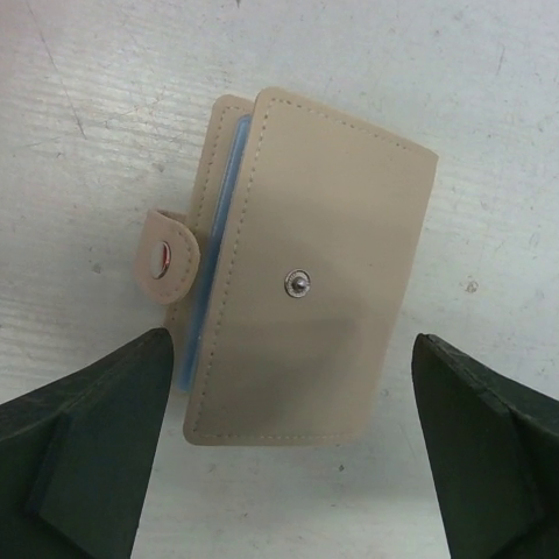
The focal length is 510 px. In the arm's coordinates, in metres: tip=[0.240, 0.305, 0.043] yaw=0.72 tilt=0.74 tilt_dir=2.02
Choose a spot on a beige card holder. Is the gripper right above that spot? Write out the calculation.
Beige card holder: pixel (322, 221)
Where the gripper would land: (285, 336)
Offset right in the image: about 0.013 m
Offset up in the image: about 0.034 m
Image right, in the arm's axes = (cos(yaw), sin(yaw)) = (cos(0.72), sin(0.72)) = (0.752, 0.659)
Image up, in the arm's axes = (-sin(yaw), cos(yaw)) = (-0.659, 0.752)
Move = offset right * image right + offset up * image up = 0.013 * (0.752, 0.659) + 0.034 * (-0.659, 0.752) = (-0.013, 0.034) m
Goal = tip + move = (0.240, 0.305) + (-0.013, 0.034) = (0.227, 0.339) m
Distance to move = sqrt((-0.013)^2 + 0.034^2) = 0.036 m
Lined up (within 0.02 m)? 0.036 >= 0.02, so no
